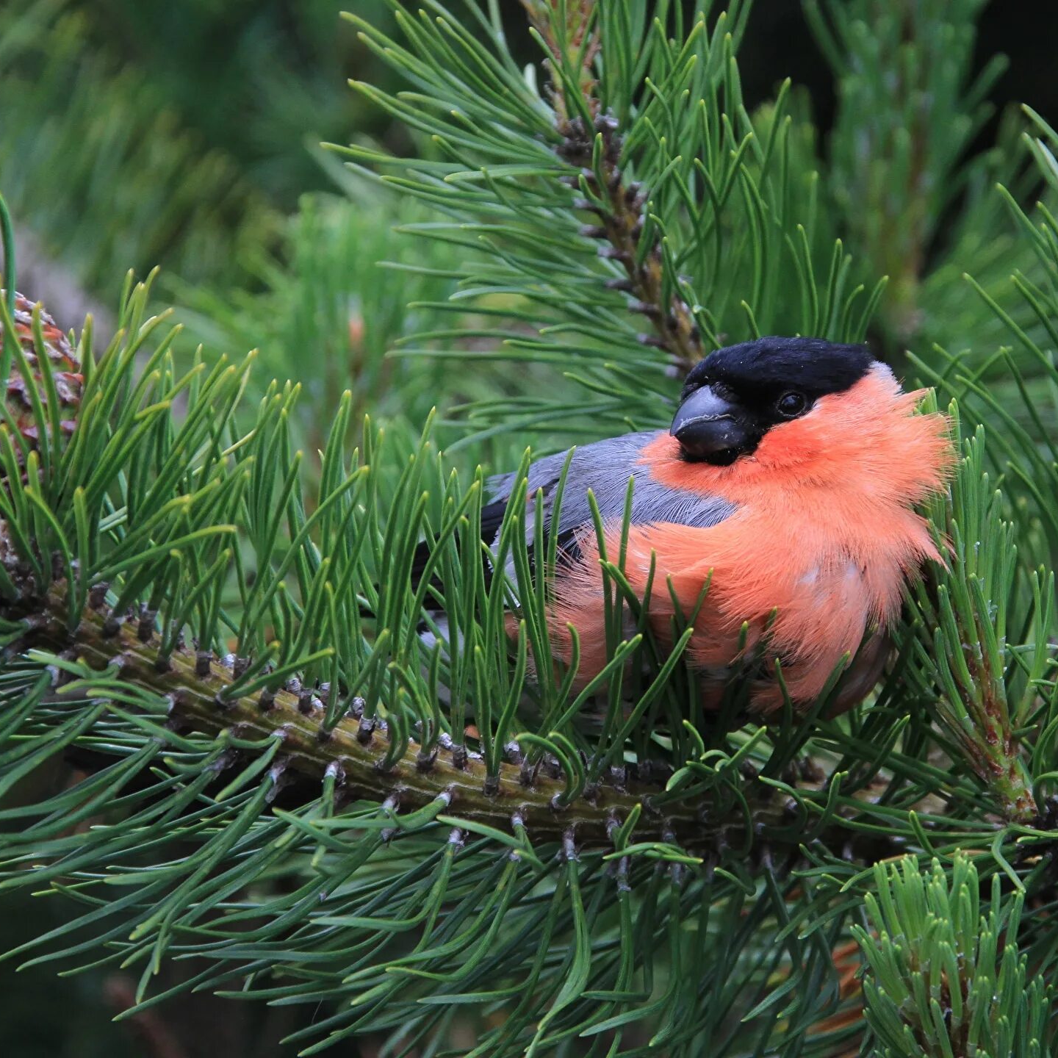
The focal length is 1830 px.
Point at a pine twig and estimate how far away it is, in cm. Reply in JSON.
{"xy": [422, 761], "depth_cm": 32.0}
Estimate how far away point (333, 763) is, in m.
0.316
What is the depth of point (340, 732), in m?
0.320
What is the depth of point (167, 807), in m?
0.309
